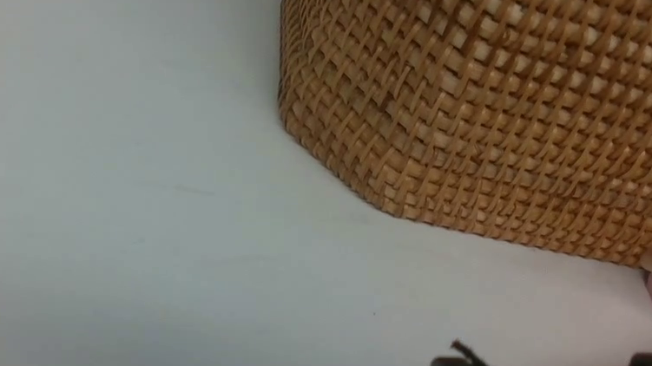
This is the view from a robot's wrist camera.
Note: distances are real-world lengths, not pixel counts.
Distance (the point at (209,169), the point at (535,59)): 12 cm
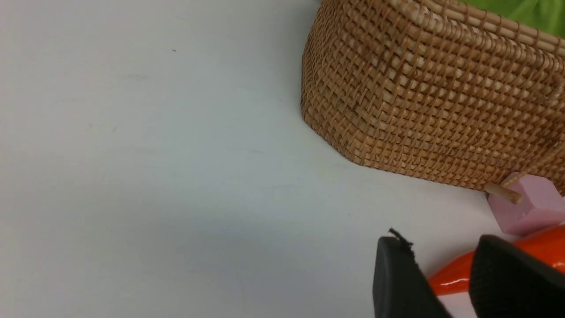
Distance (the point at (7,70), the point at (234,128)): 16 cm
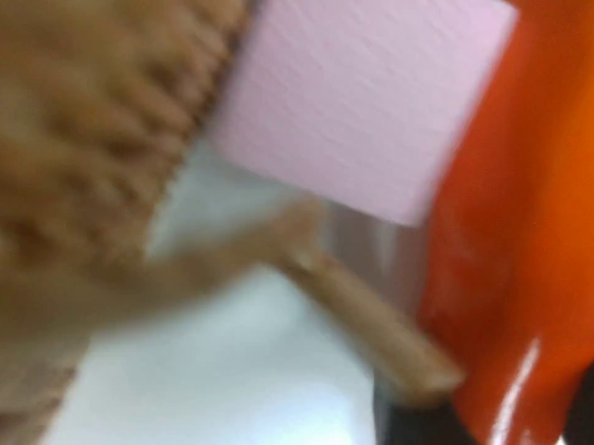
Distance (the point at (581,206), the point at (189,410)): 10 cm
